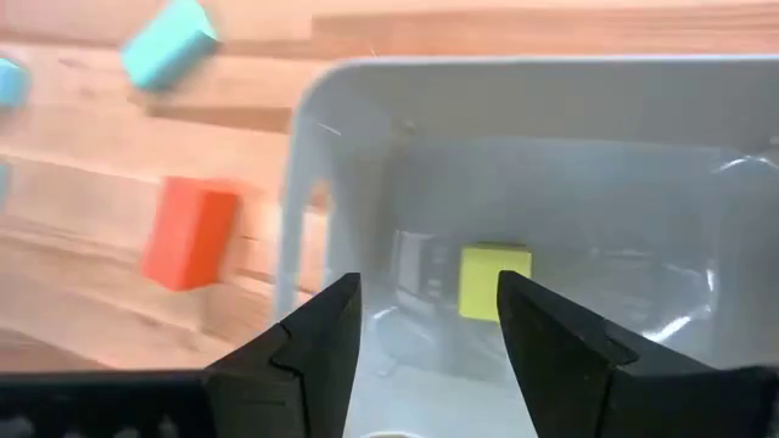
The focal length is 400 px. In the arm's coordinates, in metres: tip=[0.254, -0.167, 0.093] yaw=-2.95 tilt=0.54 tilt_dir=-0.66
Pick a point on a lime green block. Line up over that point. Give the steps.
Lime green block: at (488, 259)
Spot straight below the gripper: (477, 270)
Gap right in the image ≈ 0.004 m
Gap up in the image ≈ 0.004 m
Image right, in the arm's axes = (cos(yaw), sin(yaw)) = (cos(-2.95), sin(-2.95)) = (-0.982, -0.190)
Image up, in the arm's axes = (-sin(yaw), cos(yaw)) = (0.190, -0.982)
Move = gap right · image right + gap up · image up = 0.004 · (-0.982, -0.190) + 0.004 · (0.190, -0.982) = (-0.003, -0.005) m
Target = tip + move = (0.254, -0.167) + (-0.003, -0.005) = (0.251, -0.172) m
Distance to move = √((-0.003)² + (-0.005)²) = 0.006 m
Lined up before the move (within 0.02 m)? 0.006 < 0.02, so yes
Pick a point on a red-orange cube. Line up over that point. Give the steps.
Red-orange cube: at (199, 201)
Spot straight below the gripper: (477, 270)
Gap right in the image ≈ -0.156 m
Gap up in the image ≈ 0.033 m
Image right, in the arm's axes = (cos(yaw), sin(yaw)) = (cos(-2.95), sin(-2.95)) = (-0.982, -0.190)
Image up, in the arm's axes = (-sin(yaw), cos(yaw)) = (0.190, -0.982)
Move = gap right · image right + gap up · image up = -0.156 · (-0.982, -0.190) + 0.033 · (0.190, -0.982) = (0.159, -0.003) m
Target = tip + move = (0.254, -0.167) + (0.159, -0.003) = (0.413, -0.170) m
Distance to move = √(0.159² + (-0.003)²) = 0.159 m
Lined up before the move (within 0.02 m)? 0.159 ≥ 0.02, so no
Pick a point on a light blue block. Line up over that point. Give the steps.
Light blue block: at (177, 40)
Spot straight below the gripper: (477, 270)
Gap right in the image ≈ -0.188 m
Gap up in the image ≈ 0.135 m
Image right, in the arm's axes = (cos(yaw), sin(yaw)) = (cos(-2.95), sin(-2.95)) = (-0.982, -0.190)
Image up, in the arm's axes = (-sin(yaw), cos(yaw)) = (0.190, -0.982)
Move = gap right · image right + gap up · image up = -0.188 · (-0.982, -0.190) + 0.135 · (0.190, -0.982) = (0.210, -0.097) m
Target = tip + move = (0.254, -0.167) + (0.210, -0.097) = (0.464, -0.264) m
Distance to move = √(0.210² + (-0.097)²) = 0.231 m
Lined up before the move (within 0.02 m)? 0.231 ≥ 0.02, so no
